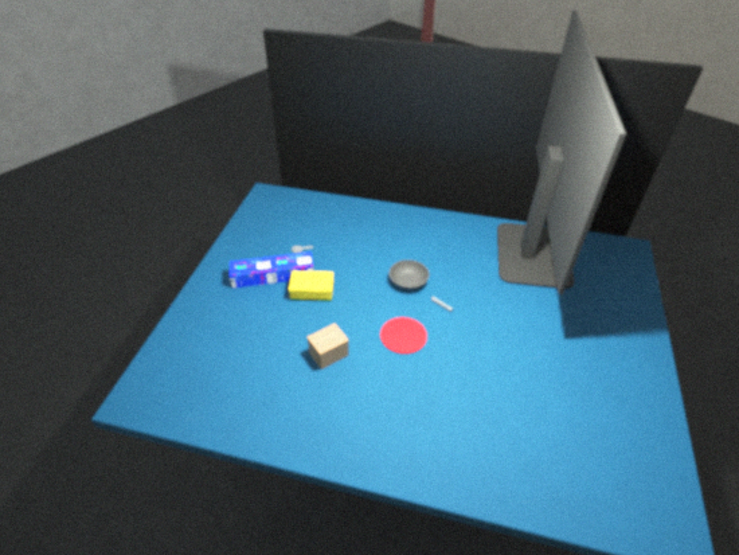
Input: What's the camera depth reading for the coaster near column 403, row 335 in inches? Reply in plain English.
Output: It's about 43.5in away.
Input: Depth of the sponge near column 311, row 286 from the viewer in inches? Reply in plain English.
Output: Depth: 45.7in.
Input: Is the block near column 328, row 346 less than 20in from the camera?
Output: no
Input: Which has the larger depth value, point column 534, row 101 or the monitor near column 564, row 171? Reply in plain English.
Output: The more distant is point column 534, row 101.
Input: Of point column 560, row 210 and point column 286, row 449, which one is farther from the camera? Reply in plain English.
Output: That's point column 560, row 210.
